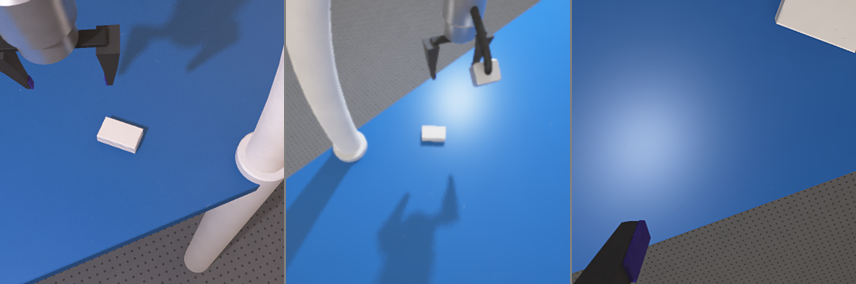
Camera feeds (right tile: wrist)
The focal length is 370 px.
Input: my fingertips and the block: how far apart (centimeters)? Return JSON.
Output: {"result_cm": 19.6}
